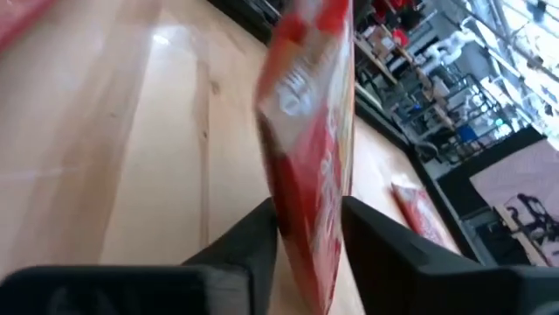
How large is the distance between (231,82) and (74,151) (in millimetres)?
147

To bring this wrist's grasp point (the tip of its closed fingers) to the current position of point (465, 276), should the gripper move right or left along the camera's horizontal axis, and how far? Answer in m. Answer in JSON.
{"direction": "right", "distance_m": 0.018}

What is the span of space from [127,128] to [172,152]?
25 millimetres

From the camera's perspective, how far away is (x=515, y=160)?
392.2 cm

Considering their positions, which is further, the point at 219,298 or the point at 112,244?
the point at 112,244

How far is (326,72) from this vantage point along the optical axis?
8.3 centimetres

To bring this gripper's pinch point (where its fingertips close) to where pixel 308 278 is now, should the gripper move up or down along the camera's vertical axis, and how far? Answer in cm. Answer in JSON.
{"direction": "down", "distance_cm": 2.1}

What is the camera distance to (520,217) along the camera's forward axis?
2.364 metres

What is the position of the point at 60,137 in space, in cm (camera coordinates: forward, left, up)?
(11.5, 9.1, 0.8)

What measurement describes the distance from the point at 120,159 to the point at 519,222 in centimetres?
297.4

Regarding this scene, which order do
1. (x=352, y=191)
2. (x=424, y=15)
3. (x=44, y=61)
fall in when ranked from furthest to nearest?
1. (x=424, y=15)
2. (x=352, y=191)
3. (x=44, y=61)

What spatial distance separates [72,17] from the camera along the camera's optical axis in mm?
157

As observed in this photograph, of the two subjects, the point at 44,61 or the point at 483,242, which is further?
the point at 483,242

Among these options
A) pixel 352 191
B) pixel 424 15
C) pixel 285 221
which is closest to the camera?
pixel 285 221

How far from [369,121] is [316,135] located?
17.80 inches

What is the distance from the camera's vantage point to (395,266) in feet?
0.212

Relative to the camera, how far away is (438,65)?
309.5cm

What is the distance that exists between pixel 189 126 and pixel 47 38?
0.258 feet

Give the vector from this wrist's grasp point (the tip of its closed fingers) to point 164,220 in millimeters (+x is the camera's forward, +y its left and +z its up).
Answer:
(19, 63, -9)

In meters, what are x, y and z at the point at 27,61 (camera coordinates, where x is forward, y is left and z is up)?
(0.124, 0.112, 0.042)

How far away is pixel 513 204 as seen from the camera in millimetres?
2415

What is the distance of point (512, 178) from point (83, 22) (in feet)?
16.119

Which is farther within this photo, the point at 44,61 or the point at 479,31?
the point at 479,31

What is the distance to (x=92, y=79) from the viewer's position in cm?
14.3

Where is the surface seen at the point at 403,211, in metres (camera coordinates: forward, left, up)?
(0.372, -0.160, -0.070)

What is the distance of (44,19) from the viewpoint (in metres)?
0.142

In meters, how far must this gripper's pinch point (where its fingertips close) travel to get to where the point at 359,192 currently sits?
0.211
